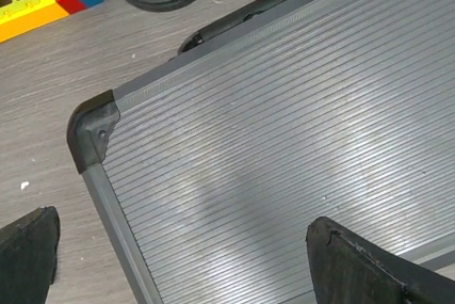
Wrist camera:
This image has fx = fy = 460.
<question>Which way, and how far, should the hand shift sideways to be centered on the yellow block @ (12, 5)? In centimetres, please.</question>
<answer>Left by 17.1 centimetres</answer>
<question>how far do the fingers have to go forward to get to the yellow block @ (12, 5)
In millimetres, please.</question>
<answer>About 328 millimetres</answer>
